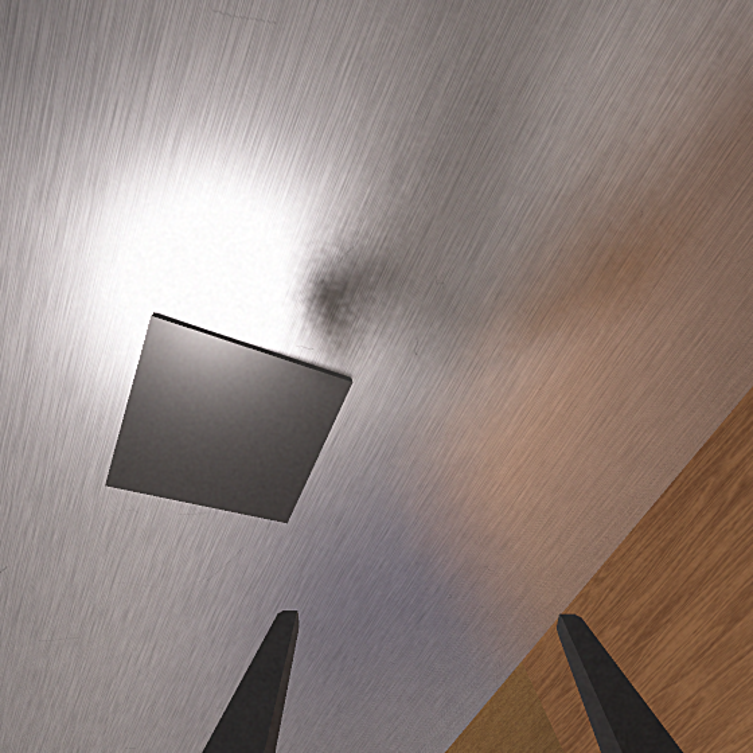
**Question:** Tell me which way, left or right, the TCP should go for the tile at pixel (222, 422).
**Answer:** left

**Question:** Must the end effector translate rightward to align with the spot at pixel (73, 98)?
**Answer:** no

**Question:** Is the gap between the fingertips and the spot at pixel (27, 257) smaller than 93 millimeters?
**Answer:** no

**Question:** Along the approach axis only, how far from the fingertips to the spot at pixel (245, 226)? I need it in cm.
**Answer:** 10.0 centimeters

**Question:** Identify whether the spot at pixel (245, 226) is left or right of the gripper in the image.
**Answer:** left

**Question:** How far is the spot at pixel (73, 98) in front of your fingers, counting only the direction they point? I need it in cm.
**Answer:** 8.7 centimeters

